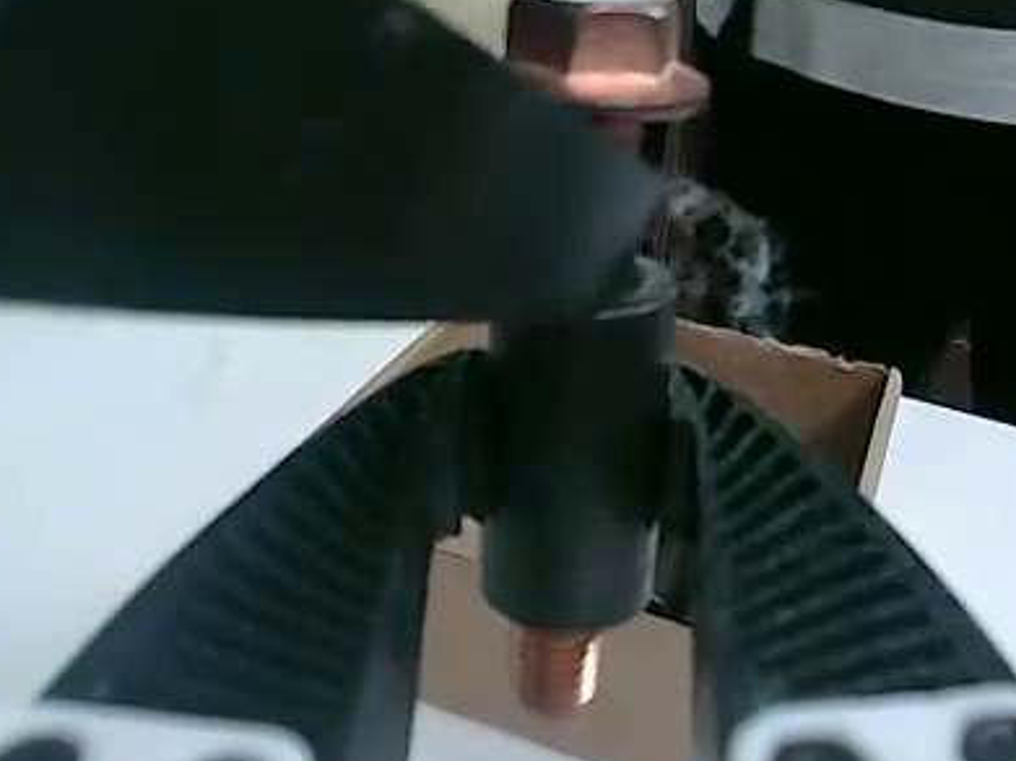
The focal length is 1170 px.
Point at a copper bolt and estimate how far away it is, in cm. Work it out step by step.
Position in the image: (554, 668)
Opposite edges: (512, 670), (595, 677)
Apparent size = √((595 − 512)² + (677 − 670)²) = 83 px
Real size ≈ 1.0 cm
Distance = focal length × real size ÷ apparent size = 1170 × 1.0 ÷ 83 = 14.1 cm
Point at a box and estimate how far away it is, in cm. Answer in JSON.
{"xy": [838, 403], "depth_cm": 40.4}
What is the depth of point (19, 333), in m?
0.468
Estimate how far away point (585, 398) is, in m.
0.124
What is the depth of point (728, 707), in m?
0.082
